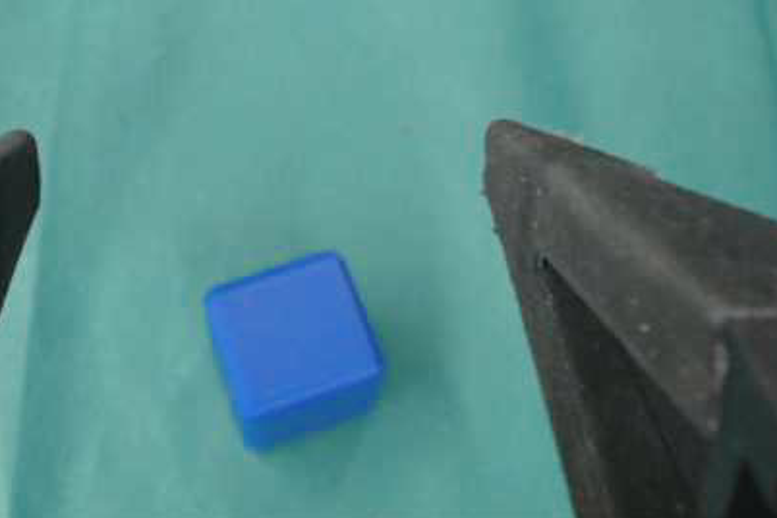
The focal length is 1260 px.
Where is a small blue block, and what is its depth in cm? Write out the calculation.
Location: (298, 350)
Edges: (223, 373), (368, 325)
Span in pixels = √((368 − 223)² + (373 − 325)²) = 153 px
Actual span ≈ 4.2 cm
Distance = focal length × actual span / span in pixels = 1260 × 4.2 / 153 = 34.6 cm
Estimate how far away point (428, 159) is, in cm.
42.0
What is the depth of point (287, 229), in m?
0.41
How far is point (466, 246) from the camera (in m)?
0.41
